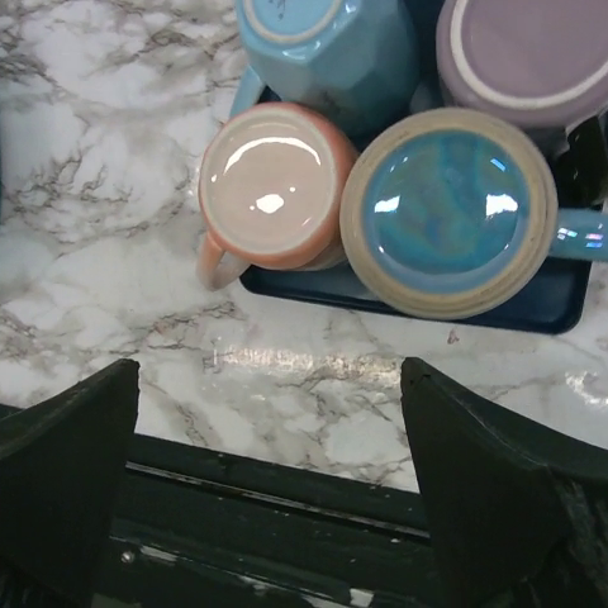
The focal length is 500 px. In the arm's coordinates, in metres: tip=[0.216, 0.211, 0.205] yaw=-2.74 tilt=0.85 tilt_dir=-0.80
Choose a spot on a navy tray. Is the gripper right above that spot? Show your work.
Navy tray: pixel (547, 307)
Spot straight below the gripper: (389, 311)
Error right in the image ~ 0.091 m
Error up in the image ~ 0.005 m
Image right, in the arm's axes = (cos(yaw), sin(yaw)) = (cos(-2.74), sin(-2.74)) = (-0.920, -0.391)
Image up, in the arm's axes = (-sin(yaw), cos(yaw)) = (0.391, -0.920)
Move = error right * image right + error up * image up = 0.091 * (-0.920, -0.391) + 0.005 * (0.391, -0.920) = (-0.082, -0.040) m
New position = tip + move = (0.216, 0.211) + (-0.082, -0.040) = (0.134, 0.171) m
Distance to move = sqrt((-0.082)**2 + (-0.040)**2) = 0.091 m
Lined up (within 0.02 m)? 0.091 >= 0.02, so no
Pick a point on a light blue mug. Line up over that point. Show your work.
Light blue mug: pixel (342, 57)
Spot straight below the gripper: (389, 311)
Error right in the image ~ -0.002 m
Error up in the image ~ 0.123 m
Image right, in the arm's axes = (cos(yaw), sin(yaw)) = (cos(-2.74), sin(-2.74)) = (-0.920, -0.391)
Image up, in the arm's axes = (-sin(yaw), cos(yaw)) = (0.391, -0.920)
Move = error right * image right + error up * image up = -0.002 * (-0.920, -0.391) + 0.123 * (0.391, -0.920) = (0.050, -0.112) m
New position = tip + move = (0.216, 0.211) + (0.050, -0.112) = (0.266, 0.099) m
Distance to move = sqrt(0.050**2 + (-0.112)**2) = 0.123 m
Already lined up (within 0.02 m)? 0.123 >= 0.02, so no
